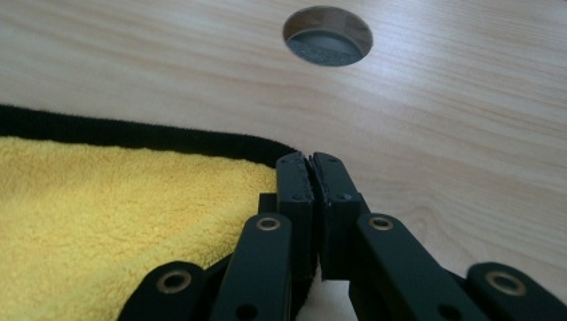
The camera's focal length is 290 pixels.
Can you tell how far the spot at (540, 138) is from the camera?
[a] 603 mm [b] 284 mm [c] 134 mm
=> [c]
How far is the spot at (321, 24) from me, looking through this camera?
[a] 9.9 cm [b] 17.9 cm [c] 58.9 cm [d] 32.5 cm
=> [b]
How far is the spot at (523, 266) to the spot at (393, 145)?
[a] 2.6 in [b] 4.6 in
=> [a]
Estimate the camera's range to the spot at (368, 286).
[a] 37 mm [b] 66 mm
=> [b]
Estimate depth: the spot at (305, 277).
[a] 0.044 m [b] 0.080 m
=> [b]
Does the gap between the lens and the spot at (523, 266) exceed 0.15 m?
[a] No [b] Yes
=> [a]
